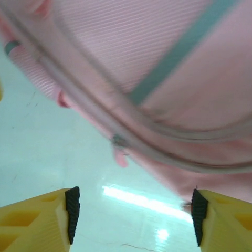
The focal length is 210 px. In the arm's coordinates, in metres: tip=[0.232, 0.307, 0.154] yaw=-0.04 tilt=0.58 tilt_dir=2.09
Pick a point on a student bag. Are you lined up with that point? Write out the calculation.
Student bag: at (202, 78)
Spot straight below the gripper: (160, 174)
Offset right in the picture ≈ 0.028 m
Offset up in the picture ≈ 0.062 m
Picture right, in the arm's axes = (cos(yaw), sin(yaw)) = (cos(-0.04), sin(-0.04)) = (0.999, -0.040)
Picture up, in the arm's axes = (-sin(yaw), cos(yaw)) = (0.040, 0.999)
Move = offset right * picture right + offset up * picture up = 0.028 * (0.999, -0.040) + 0.062 * (0.040, 0.999) = (0.030, 0.061) m
Goal = tip + move = (0.232, 0.307) + (0.030, 0.061) = (0.262, 0.368) m
Length of the move = sqrt(0.030^2 + 0.061^2) = 0.068 m
Lined up (within 0.02 m)? 0.068 >= 0.02, so no
